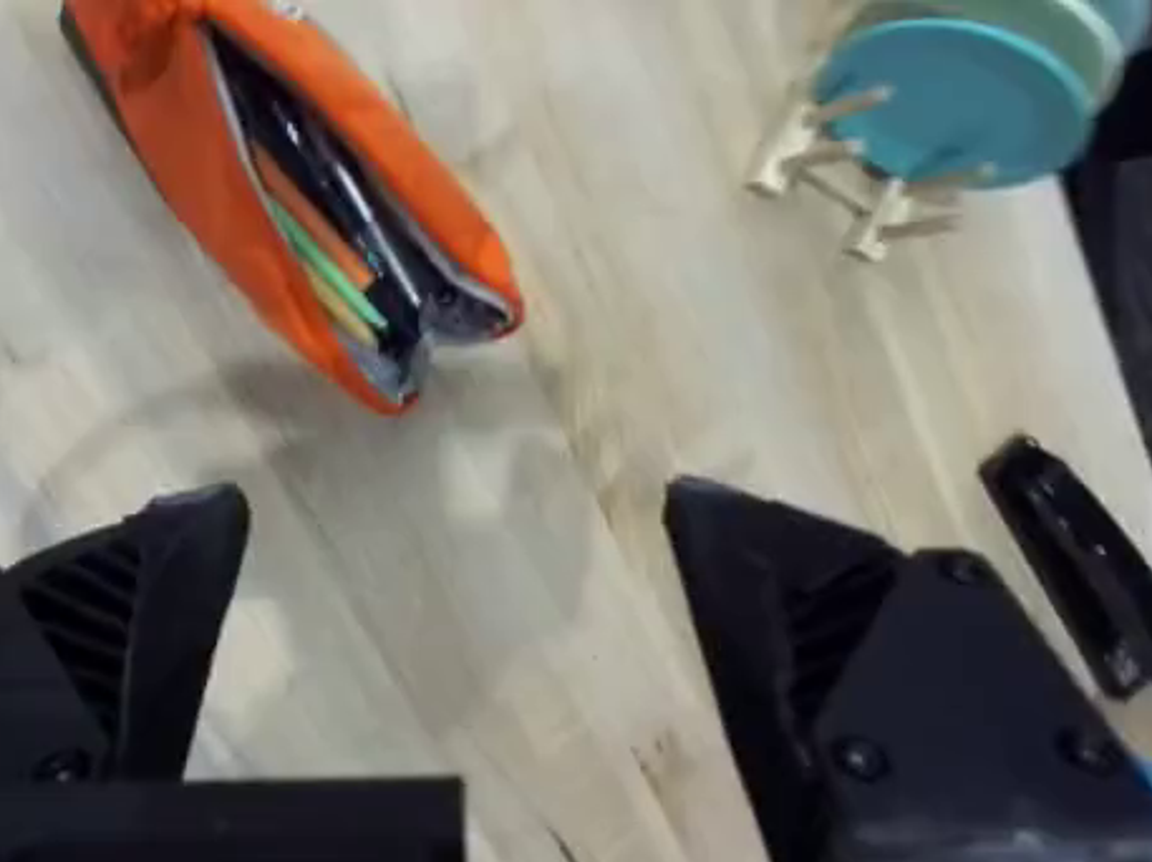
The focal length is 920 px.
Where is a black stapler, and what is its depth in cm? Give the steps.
Location: (1080, 568)
Edge pixels: (1058, 613), (1137, 555)
Apparent size = sqrt((1137 - 1058)^2 + (613 - 555)^2) = 98 px
True size: about 5.8 cm
Distance from the camera = focal length * true size / apparent size = 920 * 5.8 / 98 = 54.4 cm
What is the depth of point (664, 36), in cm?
45.2
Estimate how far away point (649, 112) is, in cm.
45.7
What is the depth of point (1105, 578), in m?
0.515
